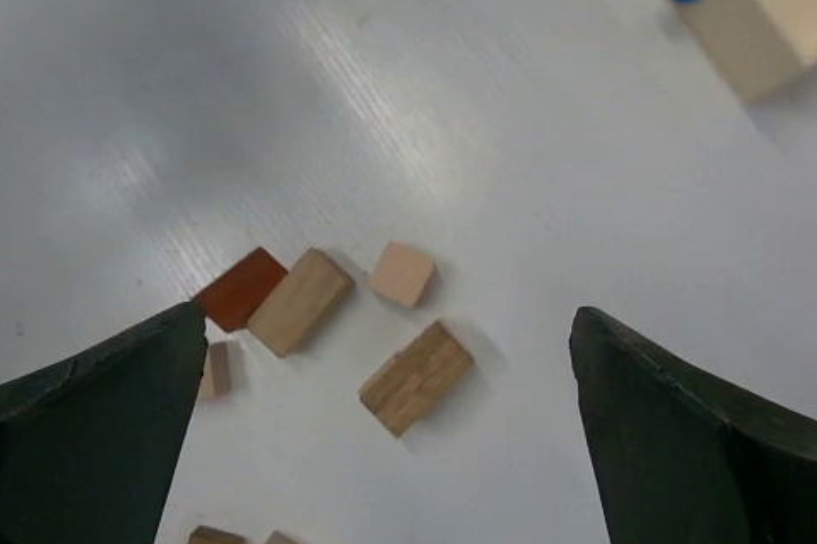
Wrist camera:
<question>If fog creeps into the image from the top edge, which of the grained brick at (417,377) or the pale cube at (402,273) is swallowed first?</question>
<answer>the pale cube</answer>
<question>To reach the pale cube at (402,273) starting at the reddish block at (239,288), which would be the wrong way to move in the image, right or left?</question>
<answer>left</answer>
<question>If this photo were mirrored horizontally, would the pale cube at (402,273) appear to the right or left of the reddish block at (239,288)?</question>
<answer>left</answer>
